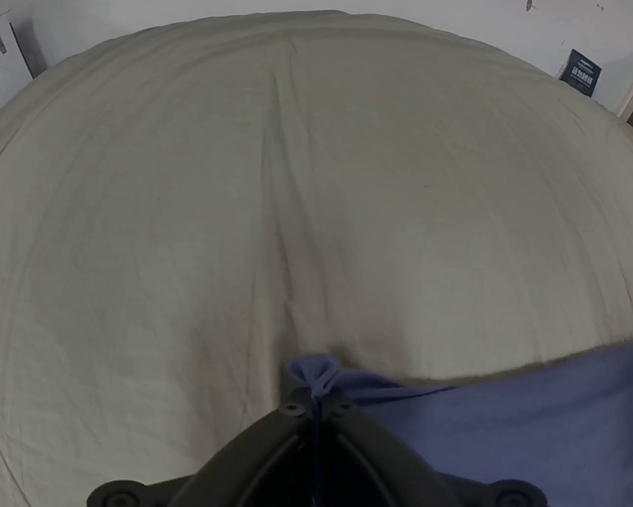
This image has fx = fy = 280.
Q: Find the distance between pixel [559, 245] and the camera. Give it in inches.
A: 6.1 inches.
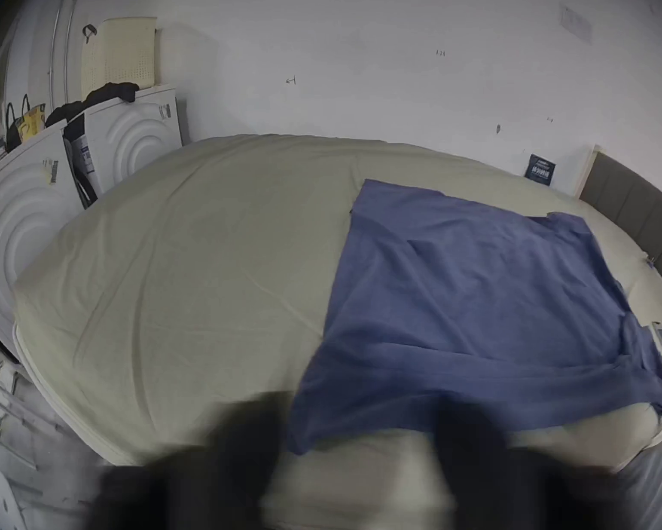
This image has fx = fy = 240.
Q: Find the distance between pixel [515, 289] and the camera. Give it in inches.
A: 10.5 inches.
